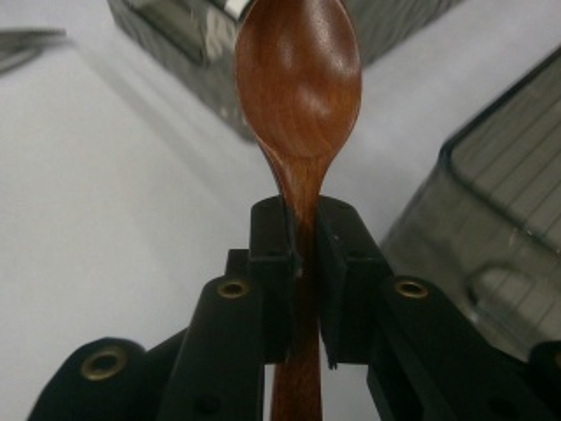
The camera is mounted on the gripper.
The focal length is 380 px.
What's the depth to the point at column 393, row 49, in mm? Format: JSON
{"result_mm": 258}
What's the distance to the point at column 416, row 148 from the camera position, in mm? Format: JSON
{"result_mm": 219}
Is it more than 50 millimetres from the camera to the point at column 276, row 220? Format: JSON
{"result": true}
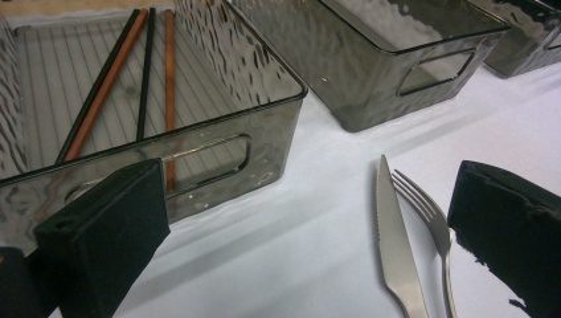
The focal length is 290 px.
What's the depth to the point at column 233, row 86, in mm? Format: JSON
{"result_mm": 238}
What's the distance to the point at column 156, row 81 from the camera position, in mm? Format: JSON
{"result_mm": 250}
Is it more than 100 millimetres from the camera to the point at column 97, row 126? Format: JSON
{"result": true}
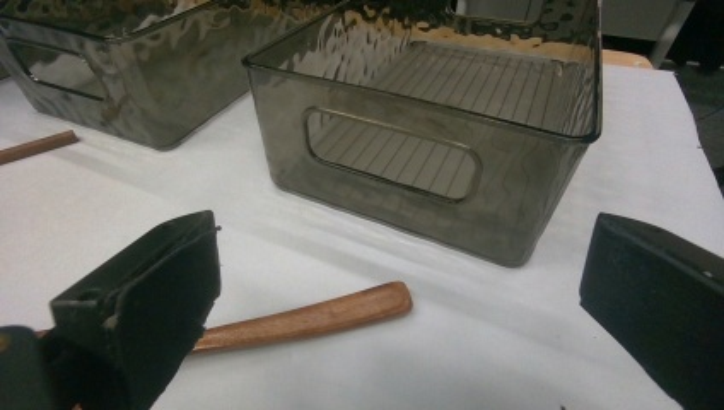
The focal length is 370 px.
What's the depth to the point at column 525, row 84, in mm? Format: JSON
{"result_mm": 314}
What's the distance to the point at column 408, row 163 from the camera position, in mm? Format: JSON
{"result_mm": 235}
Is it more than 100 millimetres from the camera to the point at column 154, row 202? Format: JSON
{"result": true}
